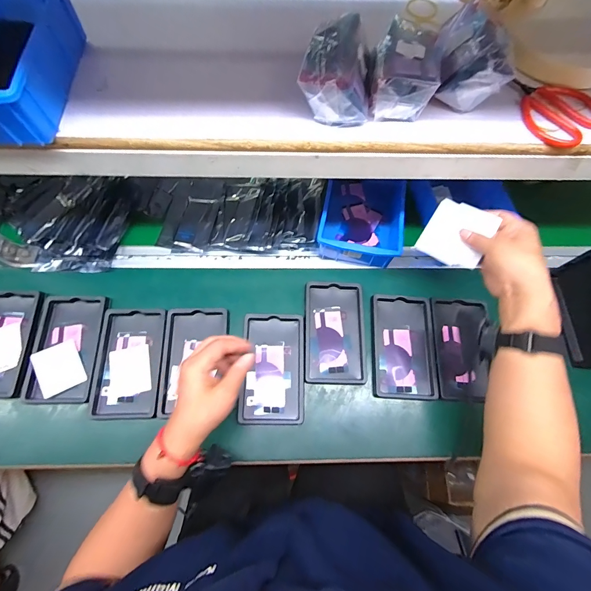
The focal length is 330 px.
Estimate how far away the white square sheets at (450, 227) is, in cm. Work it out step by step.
Edges: (474, 207), (444, 265)
True span ~ 8.7 cm
Apparent span = sqrt((474 - 444)**2 + (265 - 207)**2) = 65 px
Depth = focal length * true span / apparent span = 330 * 8.7 / 65 = 44.2 cm
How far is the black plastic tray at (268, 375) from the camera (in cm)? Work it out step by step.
Edges: (272, 314), (271, 424)
True span ~ 16.5 cm
Apparent span = sqrt((272 - 271)**2 + (424 - 314)**2) = 110 px
Depth = focal length * true span / apparent span = 330 * 16.5 / 110 = 49.5 cm
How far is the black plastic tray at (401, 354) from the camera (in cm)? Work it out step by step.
Edges: (404, 297), (405, 399)
True span ~ 16.0 cm
Apparent span = sqrt((405 - 404)**2 + (399 - 297)**2) = 102 px
Depth = focal length * true span / apparent span = 330 * 16.0 / 102 = 51.8 cm
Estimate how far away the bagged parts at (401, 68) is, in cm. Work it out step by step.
Edges: (399, 15), (387, 121)
True span ~ 11.9 cm
Apparent span = sqrt((399 - 387)**2 + (121 - 15)**2) = 107 px
Depth = focal length * true span / apparent span = 330 * 11.9 / 107 = 36.7 cm
